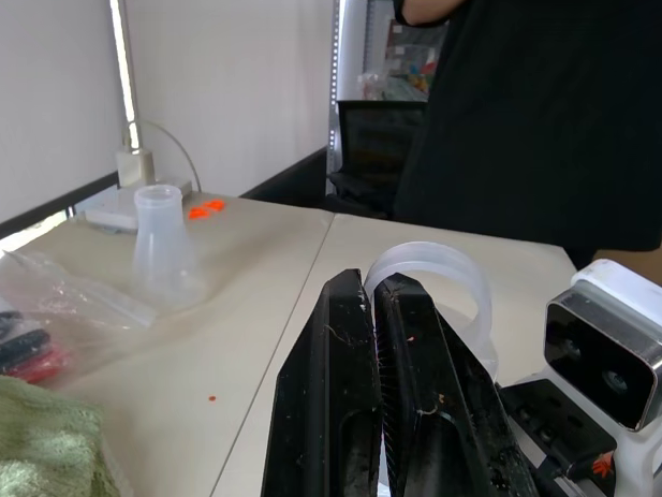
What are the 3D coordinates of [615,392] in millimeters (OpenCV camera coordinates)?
(100, 51, 148)

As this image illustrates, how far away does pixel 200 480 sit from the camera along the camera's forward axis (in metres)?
0.30

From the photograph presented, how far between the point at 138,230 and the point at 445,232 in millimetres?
510

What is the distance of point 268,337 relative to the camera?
1.467 ft

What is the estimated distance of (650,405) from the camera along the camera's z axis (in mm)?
136

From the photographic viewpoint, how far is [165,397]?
364 millimetres

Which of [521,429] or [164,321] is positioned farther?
[164,321]

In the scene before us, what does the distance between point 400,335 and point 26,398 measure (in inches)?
13.08

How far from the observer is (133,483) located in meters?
0.29

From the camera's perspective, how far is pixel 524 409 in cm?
16.6

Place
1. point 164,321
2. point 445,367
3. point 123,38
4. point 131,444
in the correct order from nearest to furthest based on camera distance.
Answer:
point 445,367 < point 131,444 < point 164,321 < point 123,38

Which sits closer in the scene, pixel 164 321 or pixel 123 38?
pixel 164 321

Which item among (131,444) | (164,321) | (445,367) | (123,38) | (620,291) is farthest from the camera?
(123,38)

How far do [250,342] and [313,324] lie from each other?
38.0cm

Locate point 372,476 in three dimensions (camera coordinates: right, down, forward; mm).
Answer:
(6, 33, 61)

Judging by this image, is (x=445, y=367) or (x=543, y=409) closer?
(x=445, y=367)

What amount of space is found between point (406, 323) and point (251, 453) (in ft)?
1.00

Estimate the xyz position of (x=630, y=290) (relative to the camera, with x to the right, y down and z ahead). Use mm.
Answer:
(103, 14, 145)

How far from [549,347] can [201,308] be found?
387 millimetres

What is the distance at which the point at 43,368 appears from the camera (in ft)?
1.16

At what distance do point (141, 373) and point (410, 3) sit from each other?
659 millimetres

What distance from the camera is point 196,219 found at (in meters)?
0.69

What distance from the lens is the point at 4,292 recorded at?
0.37 metres
